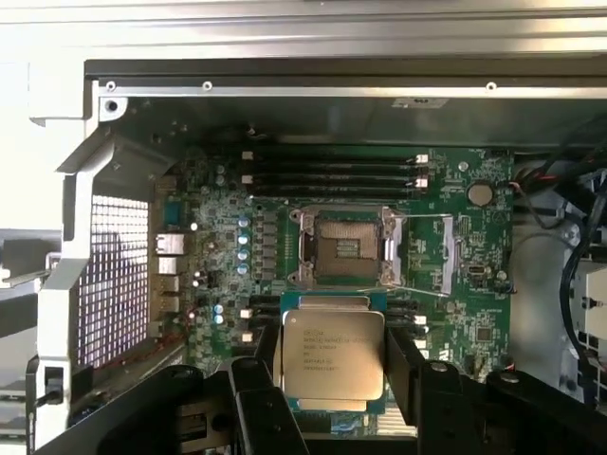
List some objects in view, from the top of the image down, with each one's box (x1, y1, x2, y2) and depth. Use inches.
green computer motherboard: [158, 144, 513, 380], 12.9 in
black cable: [514, 206, 585, 232], 12.7 in
metal CPU socket: [315, 220, 380, 279], 13.0 in
metal CPU socket: [282, 310, 385, 401], 5.4 in
black cable: [34, 390, 63, 408], 7.5 in

